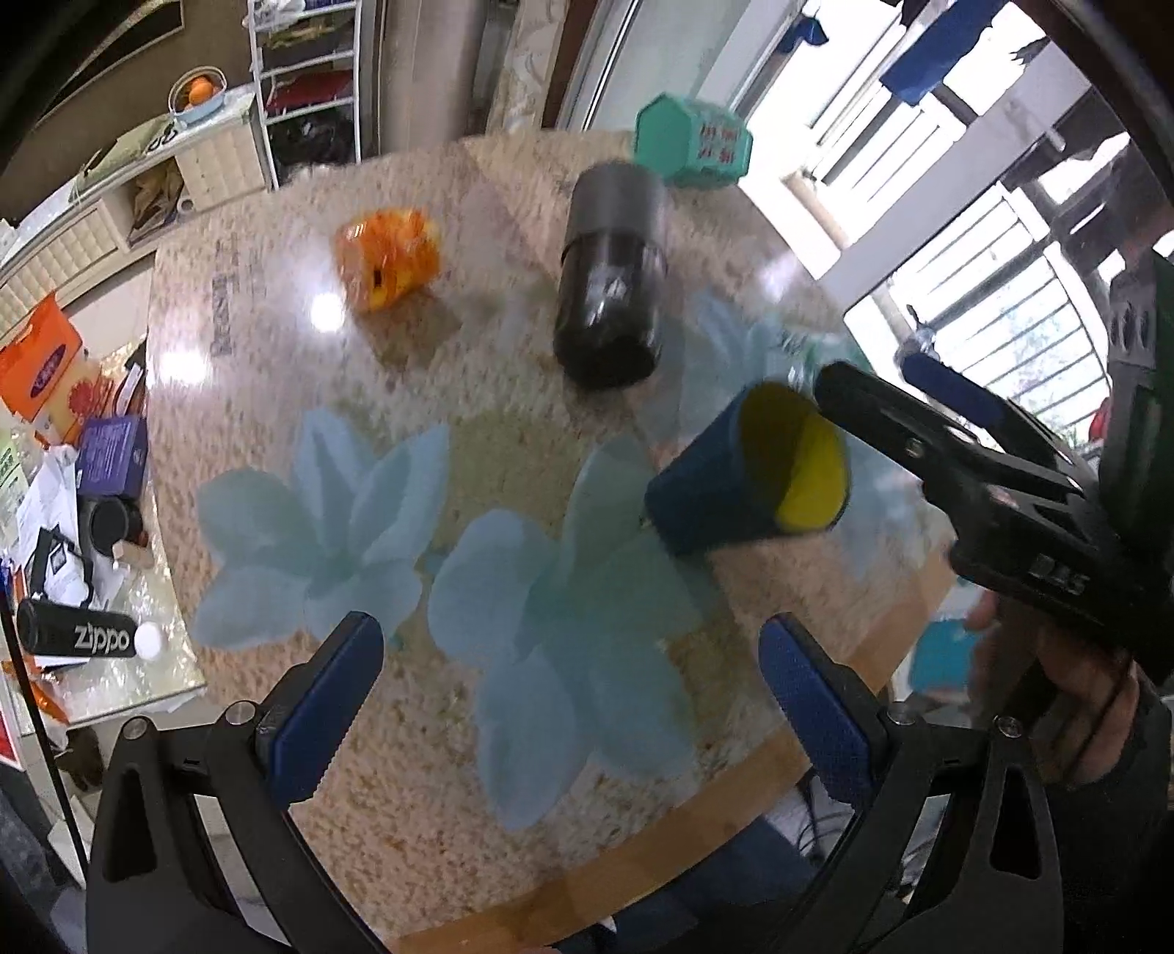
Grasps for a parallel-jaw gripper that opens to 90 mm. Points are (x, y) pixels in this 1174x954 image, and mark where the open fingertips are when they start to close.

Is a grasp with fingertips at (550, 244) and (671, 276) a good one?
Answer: Yes

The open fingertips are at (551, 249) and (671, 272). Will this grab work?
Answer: Yes

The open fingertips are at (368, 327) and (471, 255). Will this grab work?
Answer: No

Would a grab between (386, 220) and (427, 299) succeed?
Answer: Yes

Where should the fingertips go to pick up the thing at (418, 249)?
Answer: [[327, 271], [445, 235]]

